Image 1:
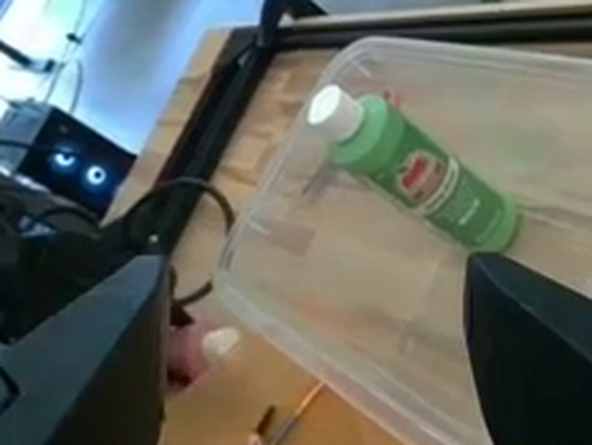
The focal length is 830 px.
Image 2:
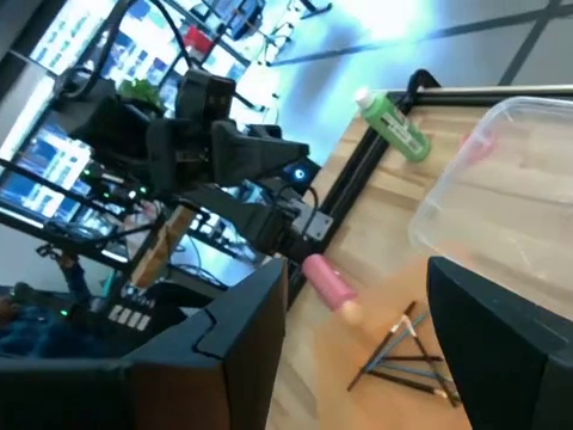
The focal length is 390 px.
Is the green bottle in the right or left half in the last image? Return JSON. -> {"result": "right"}
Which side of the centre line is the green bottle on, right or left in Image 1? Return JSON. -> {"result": "right"}
